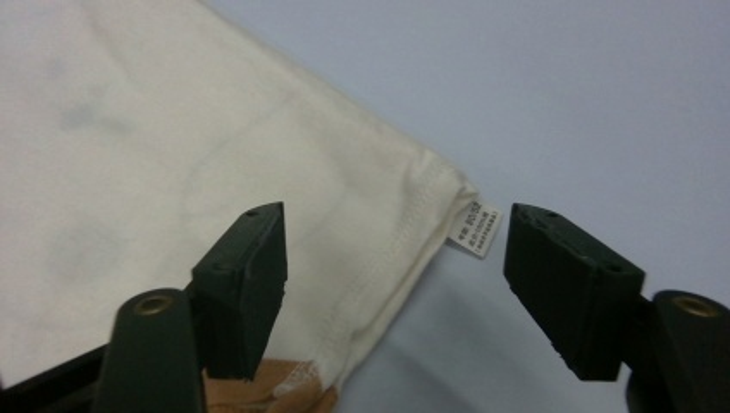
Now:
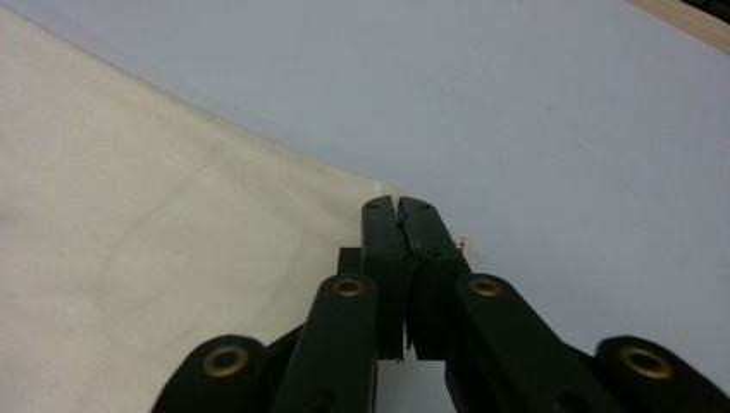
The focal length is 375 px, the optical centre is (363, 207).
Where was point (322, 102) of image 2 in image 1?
[558, 99]
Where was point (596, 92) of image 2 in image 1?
out of view
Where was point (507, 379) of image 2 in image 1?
on the gripper
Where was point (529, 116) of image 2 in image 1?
out of view
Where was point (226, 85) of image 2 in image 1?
[466, 76]
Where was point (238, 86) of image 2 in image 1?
[477, 79]
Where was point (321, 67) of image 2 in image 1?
[553, 64]
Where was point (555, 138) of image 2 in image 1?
out of view
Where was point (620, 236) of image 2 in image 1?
out of view
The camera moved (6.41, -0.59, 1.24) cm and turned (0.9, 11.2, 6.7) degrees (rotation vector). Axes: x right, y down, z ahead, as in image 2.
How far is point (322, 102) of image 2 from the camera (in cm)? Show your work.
Match in image 1: (558, 99)
Lens distortion: small
Corrected for the turn = (558, 99) rotated by (-0.9, -11.2, -6.7) degrees = (460, 97)
Disparity in x = 460 − 322 = 138 px
Pixels from centre = 460 − 363 = 97 px
Depth = (focal length × move right − pixels from centre × move ahead) / disparity = (375 × 6.41 − 97 × 1.24) / 138 = (2403.75 − 120.28) / 138 = 2283.47 / 138 = 16.5 cm
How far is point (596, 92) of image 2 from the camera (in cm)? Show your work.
Match in image 1: out of view, so can't triangulate
Depth ≈ 20.3 cm
